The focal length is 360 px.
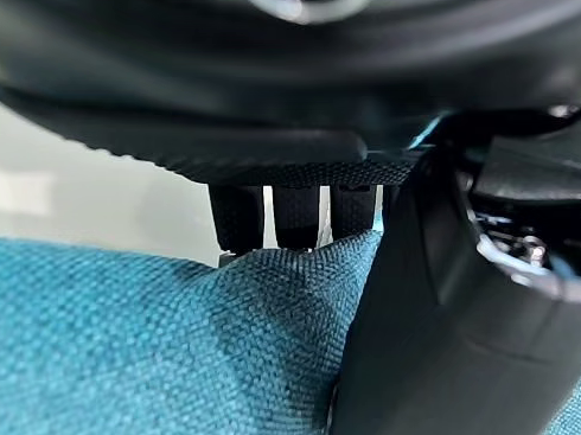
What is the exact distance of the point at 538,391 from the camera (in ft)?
0.19

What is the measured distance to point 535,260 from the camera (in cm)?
5.3

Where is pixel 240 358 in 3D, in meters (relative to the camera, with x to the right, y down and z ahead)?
(-0.010, 0.029, 0.076)

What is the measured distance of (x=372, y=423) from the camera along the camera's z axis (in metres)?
0.07

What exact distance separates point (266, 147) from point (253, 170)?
0.02 meters

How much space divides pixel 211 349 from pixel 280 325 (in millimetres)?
15

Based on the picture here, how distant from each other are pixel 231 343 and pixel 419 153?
56 mm

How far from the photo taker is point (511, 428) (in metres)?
0.06

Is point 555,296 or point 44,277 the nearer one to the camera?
point 555,296

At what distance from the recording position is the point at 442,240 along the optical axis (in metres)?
0.06

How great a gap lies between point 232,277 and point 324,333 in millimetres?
25

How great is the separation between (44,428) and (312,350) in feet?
0.15

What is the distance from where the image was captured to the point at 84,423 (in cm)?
6.4

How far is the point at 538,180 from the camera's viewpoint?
0.06m

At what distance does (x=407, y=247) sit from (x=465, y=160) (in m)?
0.02

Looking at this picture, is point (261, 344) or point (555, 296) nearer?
point (555, 296)

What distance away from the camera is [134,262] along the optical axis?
0.266 feet

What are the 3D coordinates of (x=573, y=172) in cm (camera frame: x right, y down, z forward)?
(4.7, -0.8, 5.5)

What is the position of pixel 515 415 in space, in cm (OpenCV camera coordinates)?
(4.1, 3.6, 6.0)

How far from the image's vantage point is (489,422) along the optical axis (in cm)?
6.1
